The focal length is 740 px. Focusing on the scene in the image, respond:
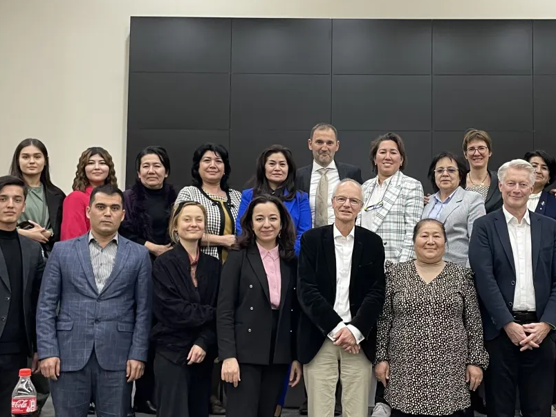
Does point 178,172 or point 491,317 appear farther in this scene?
point 178,172

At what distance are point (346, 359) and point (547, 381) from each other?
3.10 feet

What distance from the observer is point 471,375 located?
333cm

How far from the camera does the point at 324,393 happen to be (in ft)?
11.4

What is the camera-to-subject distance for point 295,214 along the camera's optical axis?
4.14 m

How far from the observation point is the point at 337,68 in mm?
6452

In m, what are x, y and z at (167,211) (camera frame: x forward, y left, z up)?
(4.25, 0.61, -0.02)

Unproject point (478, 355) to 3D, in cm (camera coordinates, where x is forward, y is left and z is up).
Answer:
(334, -93, -68)

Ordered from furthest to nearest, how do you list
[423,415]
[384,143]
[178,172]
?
[178,172]
[384,143]
[423,415]

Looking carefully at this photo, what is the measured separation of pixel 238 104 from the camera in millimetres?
6516

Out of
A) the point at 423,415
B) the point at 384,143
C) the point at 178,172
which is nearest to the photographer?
the point at 423,415

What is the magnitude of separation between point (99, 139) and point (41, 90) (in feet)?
2.29

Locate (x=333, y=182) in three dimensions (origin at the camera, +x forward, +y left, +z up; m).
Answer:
(4.35, -0.33, 0.15)

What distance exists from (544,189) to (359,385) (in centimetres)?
245

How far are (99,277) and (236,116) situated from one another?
10.3ft

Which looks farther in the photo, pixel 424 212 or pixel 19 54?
pixel 19 54

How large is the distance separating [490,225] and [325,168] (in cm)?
123

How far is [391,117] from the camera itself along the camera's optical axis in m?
6.34

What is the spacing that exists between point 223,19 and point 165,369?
3904 mm

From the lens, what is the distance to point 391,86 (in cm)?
637

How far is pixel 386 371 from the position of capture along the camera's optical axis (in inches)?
134

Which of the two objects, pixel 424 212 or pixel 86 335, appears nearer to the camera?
pixel 86 335

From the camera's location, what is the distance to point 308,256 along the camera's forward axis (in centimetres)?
350
